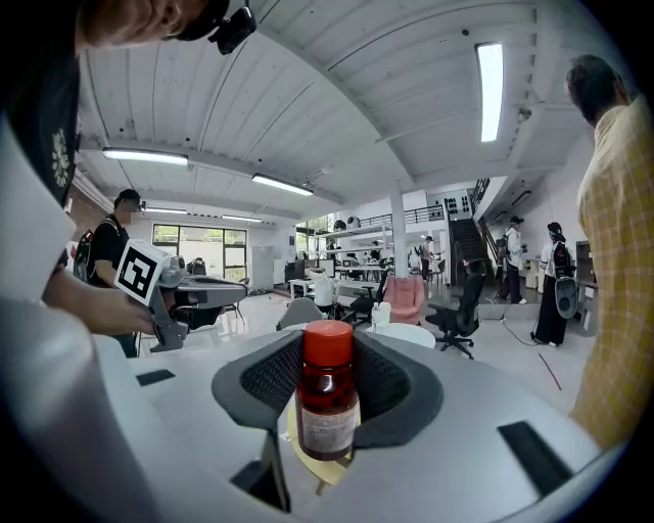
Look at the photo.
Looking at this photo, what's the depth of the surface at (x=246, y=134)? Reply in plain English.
I'd estimate 5 ft.

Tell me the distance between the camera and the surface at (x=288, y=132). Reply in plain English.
Approximately 6 ft.

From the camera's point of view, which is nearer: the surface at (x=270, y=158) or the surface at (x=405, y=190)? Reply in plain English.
the surface at (x=270, y=158)

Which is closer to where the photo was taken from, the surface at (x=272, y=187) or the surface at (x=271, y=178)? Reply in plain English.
The surface at (x=271, y=178).

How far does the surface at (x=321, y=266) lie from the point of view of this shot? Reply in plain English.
Somewhere near 12 ft.

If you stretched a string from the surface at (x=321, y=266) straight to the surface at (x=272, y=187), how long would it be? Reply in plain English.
I get 7 ft.

